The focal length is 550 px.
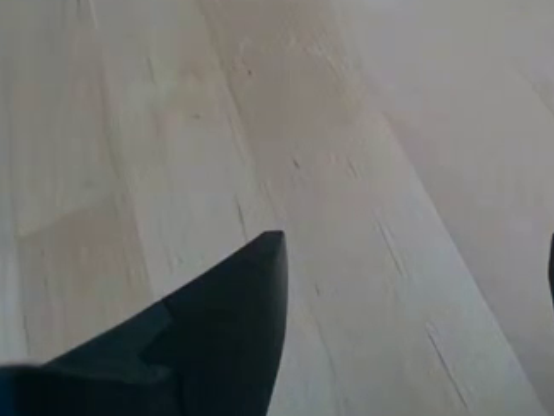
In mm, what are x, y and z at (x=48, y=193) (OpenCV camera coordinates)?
(-84, -6, 223)

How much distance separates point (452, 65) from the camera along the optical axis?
0.589 ft

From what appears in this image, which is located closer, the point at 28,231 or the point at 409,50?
the point at 409,50

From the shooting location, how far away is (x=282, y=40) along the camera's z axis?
8.34 inches

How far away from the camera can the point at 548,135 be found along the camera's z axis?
15.8 cm

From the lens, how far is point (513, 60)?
0.563ft

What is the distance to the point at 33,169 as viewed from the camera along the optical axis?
23.2 cm

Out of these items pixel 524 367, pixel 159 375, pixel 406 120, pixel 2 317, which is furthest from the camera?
pixel 2 317

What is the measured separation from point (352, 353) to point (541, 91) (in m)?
0.100

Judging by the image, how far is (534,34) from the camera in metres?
0.172

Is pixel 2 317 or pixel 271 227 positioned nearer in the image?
pixel 271 227

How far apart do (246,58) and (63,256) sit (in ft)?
0.316

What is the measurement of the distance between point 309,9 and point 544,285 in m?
0.136

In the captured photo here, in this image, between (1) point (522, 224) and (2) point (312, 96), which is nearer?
(1) point (522, 224)

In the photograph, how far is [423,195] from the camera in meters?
0.166

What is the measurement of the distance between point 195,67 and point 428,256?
121mm

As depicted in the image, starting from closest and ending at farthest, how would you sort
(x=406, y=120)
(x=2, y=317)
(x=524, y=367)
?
(x=524, y=367), (x=406, y=120), (x=2, y=317)

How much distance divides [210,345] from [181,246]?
0.125 m

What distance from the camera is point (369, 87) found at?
18.9 centimetres

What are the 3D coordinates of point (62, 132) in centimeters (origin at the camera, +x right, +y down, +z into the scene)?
(-8.4, -3.1, 23.4)

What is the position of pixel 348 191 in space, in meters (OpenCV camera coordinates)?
(0.023, -0.005, 0.176)

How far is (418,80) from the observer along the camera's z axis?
0.182 metres
